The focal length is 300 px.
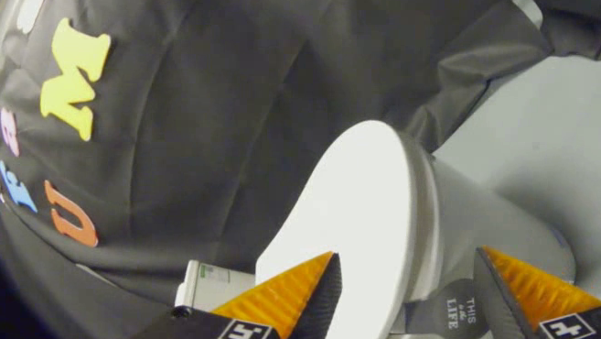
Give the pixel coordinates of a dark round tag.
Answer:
(460,311)

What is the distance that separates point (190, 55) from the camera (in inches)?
32.46

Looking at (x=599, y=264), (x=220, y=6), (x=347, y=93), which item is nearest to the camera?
(x=599, y=264)

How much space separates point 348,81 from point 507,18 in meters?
0.562

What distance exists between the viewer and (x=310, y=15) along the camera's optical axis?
2.617 ft

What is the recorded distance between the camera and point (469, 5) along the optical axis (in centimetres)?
57.9

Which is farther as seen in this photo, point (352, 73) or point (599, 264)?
point (352, 73)

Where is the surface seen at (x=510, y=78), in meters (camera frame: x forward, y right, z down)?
(0.705, 0.639, -0.328)

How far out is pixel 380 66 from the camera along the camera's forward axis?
0.884m

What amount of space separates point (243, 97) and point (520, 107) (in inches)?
33.43

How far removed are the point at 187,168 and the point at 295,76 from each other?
1.729ft

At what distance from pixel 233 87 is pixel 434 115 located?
72.0cm

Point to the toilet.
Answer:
[474,217]

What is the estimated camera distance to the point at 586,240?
31.7cm

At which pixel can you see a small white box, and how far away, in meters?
(209,283), 0.573 meters

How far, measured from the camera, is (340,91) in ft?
3.178

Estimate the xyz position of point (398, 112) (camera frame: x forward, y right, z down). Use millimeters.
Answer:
(1009, 350, -239)

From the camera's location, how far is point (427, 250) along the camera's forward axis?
188 mm

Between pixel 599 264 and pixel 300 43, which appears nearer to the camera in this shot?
pixel 599 264

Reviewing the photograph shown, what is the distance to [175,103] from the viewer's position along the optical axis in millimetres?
891
